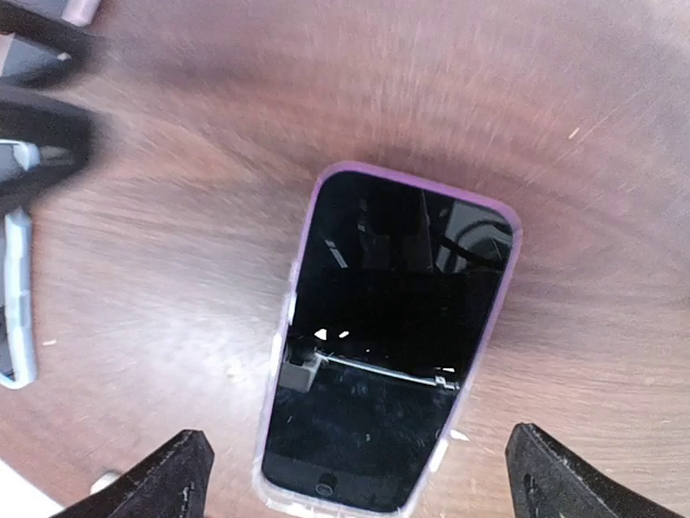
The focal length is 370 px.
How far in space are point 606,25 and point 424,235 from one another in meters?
0.144

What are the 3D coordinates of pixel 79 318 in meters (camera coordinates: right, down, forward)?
(-0.140, 0.031, 0.159)

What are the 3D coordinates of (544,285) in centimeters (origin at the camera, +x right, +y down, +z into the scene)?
(8.3, 1.1, 13.9)

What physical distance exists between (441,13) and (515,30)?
0.110 feet

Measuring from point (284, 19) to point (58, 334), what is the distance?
20.1 centimetres

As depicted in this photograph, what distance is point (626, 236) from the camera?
133mm

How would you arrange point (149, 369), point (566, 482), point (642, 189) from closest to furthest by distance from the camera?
point (566, 482) → point (642, 189) → point (149, 369)

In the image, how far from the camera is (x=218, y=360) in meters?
0.154

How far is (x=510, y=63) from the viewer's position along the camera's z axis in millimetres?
130

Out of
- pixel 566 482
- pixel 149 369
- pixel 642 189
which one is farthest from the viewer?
pixel 149 369

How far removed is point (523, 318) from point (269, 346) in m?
0.107

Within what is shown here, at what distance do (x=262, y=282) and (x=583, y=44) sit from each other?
180 mm

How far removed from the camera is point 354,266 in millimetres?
127

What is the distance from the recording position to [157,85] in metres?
0.144

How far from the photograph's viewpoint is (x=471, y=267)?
0.124 m

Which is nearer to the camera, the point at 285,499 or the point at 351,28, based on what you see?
the point at 351,28

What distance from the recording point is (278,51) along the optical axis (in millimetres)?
138

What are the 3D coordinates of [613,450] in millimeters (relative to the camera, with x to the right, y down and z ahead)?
(142, 103, 143)

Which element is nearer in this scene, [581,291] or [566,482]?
[566,482]

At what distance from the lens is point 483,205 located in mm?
120

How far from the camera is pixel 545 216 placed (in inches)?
5.34

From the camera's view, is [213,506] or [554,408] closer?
[554,408]

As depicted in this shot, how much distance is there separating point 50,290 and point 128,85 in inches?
4.61
